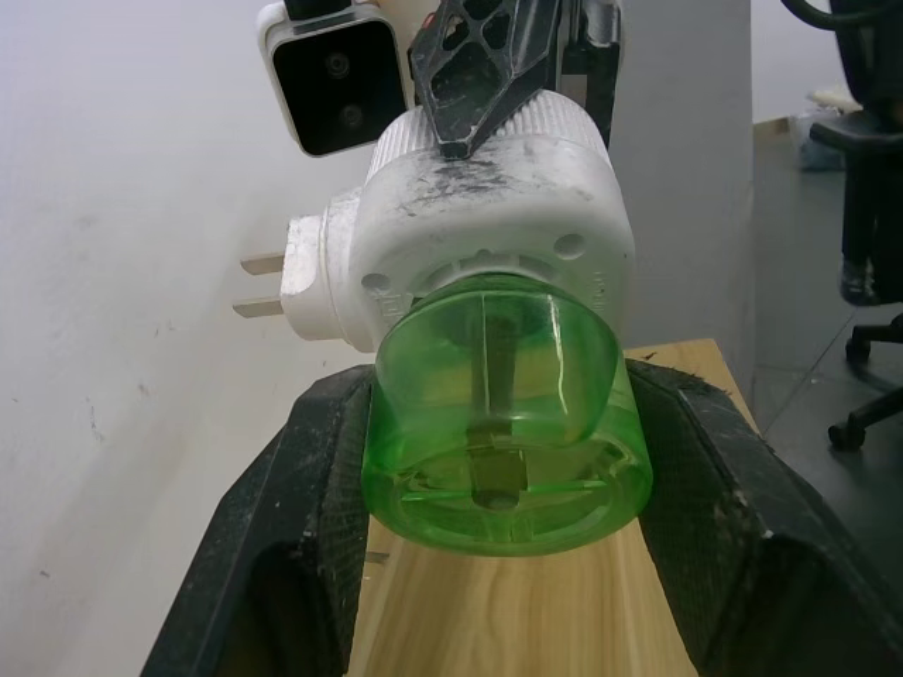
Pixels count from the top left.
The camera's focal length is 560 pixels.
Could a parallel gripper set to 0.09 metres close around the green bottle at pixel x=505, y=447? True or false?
True.
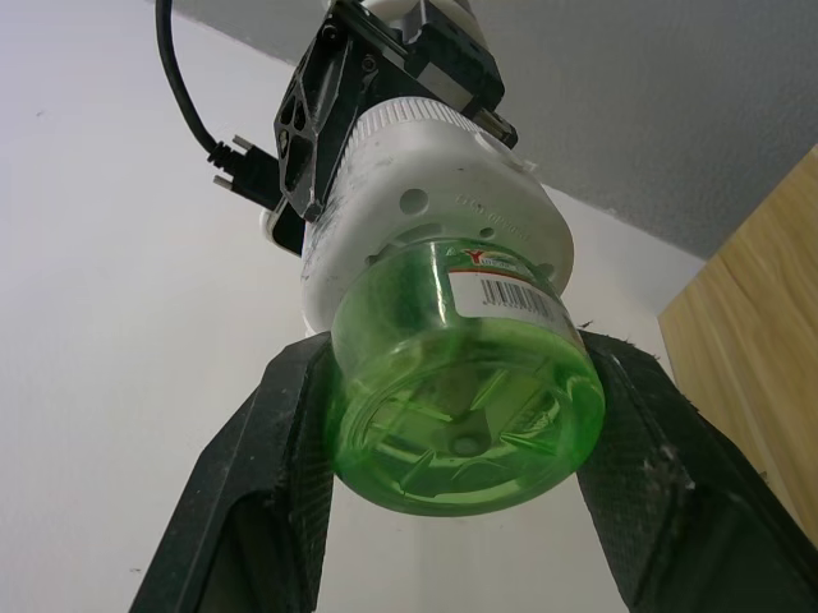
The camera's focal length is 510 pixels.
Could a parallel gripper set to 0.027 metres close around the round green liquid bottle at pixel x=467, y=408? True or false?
False.
